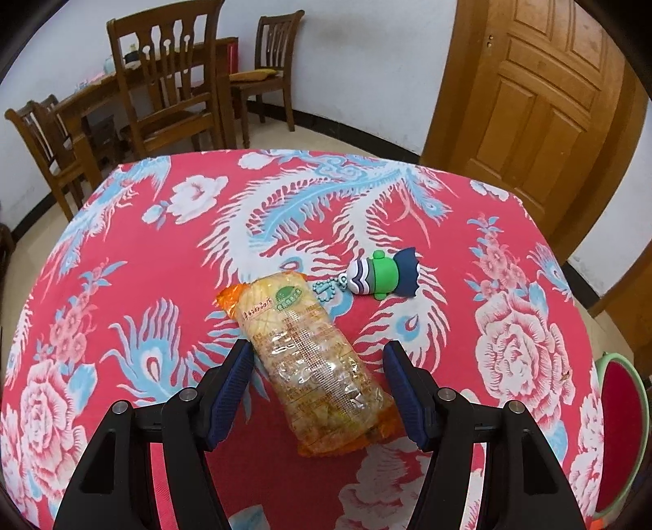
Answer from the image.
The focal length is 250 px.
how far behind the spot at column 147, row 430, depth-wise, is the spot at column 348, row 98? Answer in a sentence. Seen from the camera, the spot at column 348, row 98 lies further off than the spot at column 147, row 430 by about 1183 mm.
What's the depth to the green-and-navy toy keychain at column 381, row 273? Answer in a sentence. The depth of the green-and-navy toy keychain at column 381, row 273 is 140 mm.
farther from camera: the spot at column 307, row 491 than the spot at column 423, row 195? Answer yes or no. no
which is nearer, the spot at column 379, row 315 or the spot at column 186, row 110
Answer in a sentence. For the spot at column 379, row 315 versus the spot at column 186, row 110, closer to the camera is the spot at column 379, row 315.
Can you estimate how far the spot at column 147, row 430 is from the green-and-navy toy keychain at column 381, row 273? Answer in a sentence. The green-and-navy toy keychain at column 381, row 273 and the spot at column 147, row 430 are 135 mm apart.
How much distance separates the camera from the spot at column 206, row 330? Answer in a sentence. In this image, the depth of the spot at column 206, row 330 is roughly 132 mm.
